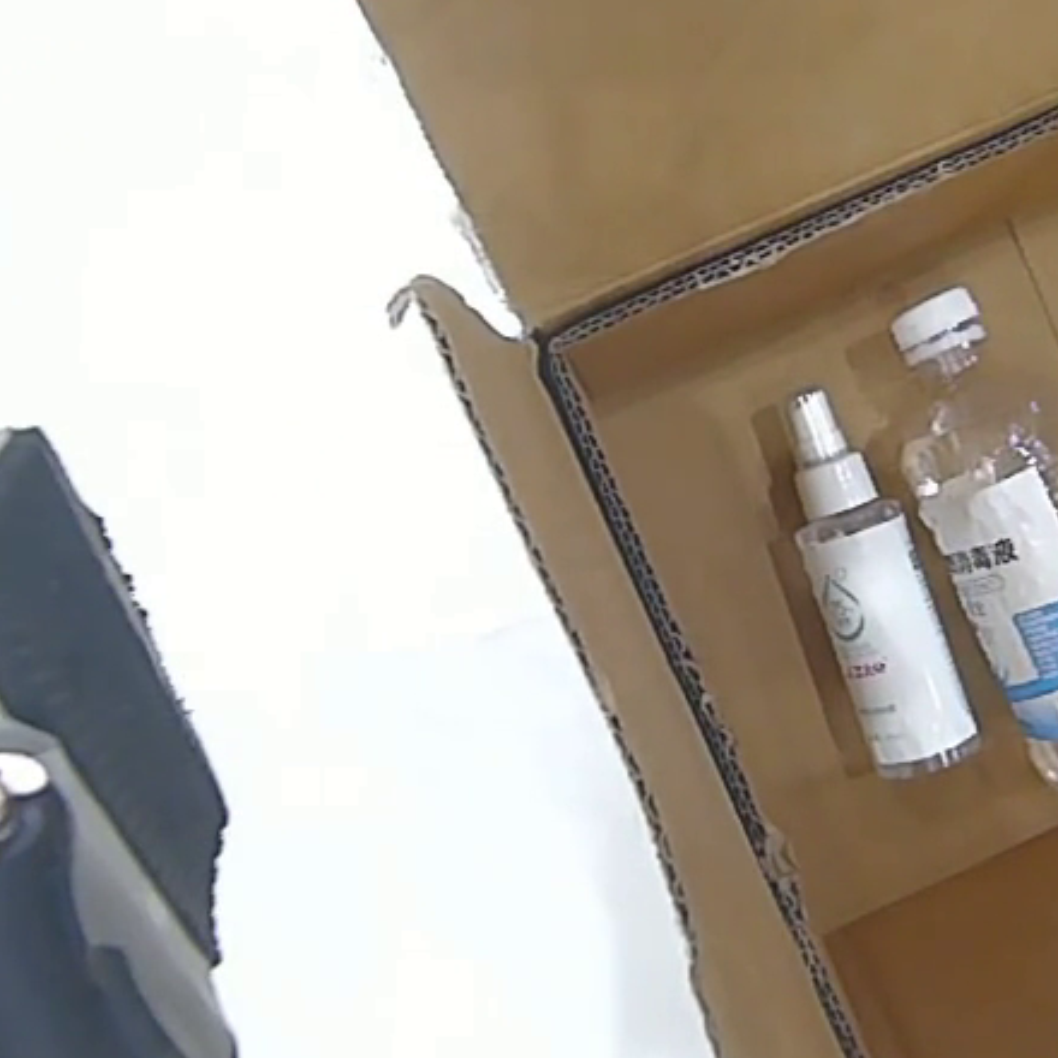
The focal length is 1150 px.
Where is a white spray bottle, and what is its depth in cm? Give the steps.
Pixel: (876, 604)
Opposite edges: (801, 393), (933, 767)
Size in the image = √((933 − 801)² + (767 − 393)²) = 397 px
Actual size ≈ 13.9 cm
Distance = focal length × actual size ÷ size in the image = 1150 × 13.9 ÷ 397 = 40.3 cm
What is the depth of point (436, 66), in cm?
21.9
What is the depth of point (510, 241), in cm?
25.8
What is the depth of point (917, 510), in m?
0.44
